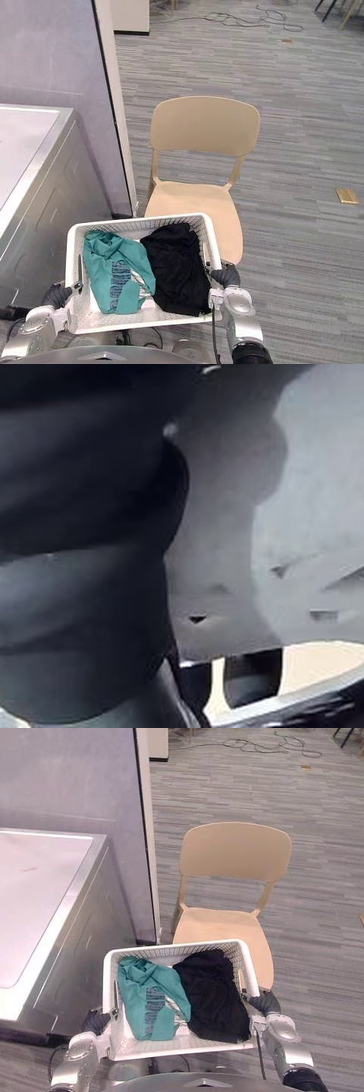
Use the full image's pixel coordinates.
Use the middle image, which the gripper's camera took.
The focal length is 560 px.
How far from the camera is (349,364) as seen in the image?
0.219ft

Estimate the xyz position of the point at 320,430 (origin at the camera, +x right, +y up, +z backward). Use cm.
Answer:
(1.6, 1.3, -6.8)

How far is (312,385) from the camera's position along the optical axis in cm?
6.8

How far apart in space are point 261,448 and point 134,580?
0.074 feet

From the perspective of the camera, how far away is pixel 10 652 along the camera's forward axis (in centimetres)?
6.1

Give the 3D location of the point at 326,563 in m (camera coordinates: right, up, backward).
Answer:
(0.019, -0.002, -0.075)

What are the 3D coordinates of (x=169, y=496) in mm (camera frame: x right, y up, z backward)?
(-1, 5, -60)

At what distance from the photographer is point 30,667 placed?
0.063 metres

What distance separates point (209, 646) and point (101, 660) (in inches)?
1.29

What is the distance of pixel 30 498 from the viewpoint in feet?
0.167

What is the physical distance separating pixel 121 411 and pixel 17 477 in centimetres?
1.0

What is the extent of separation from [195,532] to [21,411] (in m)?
0.031

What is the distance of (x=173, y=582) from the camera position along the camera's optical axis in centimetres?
7.8

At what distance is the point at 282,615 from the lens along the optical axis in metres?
0.086

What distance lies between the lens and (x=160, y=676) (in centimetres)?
7.5

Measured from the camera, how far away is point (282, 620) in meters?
0.088
